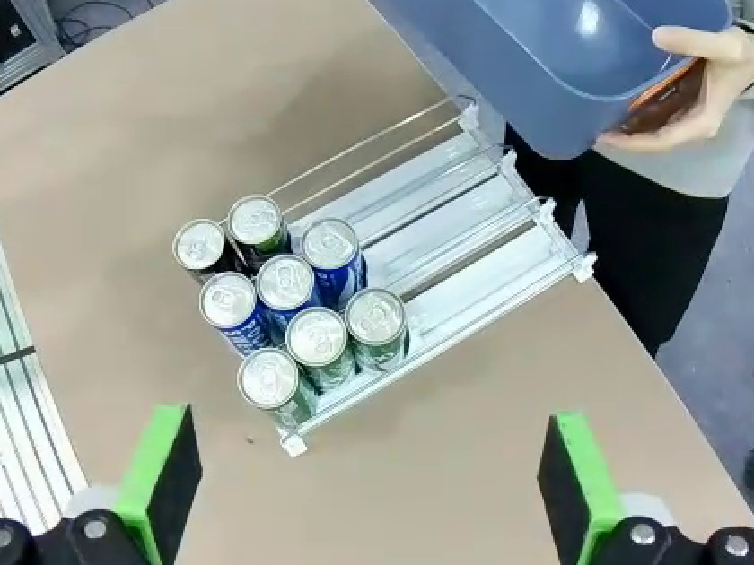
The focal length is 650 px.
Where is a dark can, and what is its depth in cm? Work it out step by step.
Pixel: (333, 252)
Opposite edges: (314, 272), (362, 253)
Apparent size = sqrt((362 - 314)^2 + (272 - 253)^2) = 52 px
Physical size: about 4.6 cm
Depth = focal length * physical size / apparent size = 650 * 4.6 / 52 = 57.5 cm
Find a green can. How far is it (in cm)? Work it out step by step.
Pixel: (316, 341)
Opposite edges: (297, 360), (347, 335)
Apparent size = sqrt((347 - 297)^2 + (360 - 335)^2) = 56 px
Physical size: about 4.7 cm
Depth = focal length * physical size / apparent size = 650 * 4.7 / 56 = 54.6 cm
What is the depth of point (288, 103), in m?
0.81
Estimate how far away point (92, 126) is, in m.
0.82
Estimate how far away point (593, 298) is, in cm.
68.0
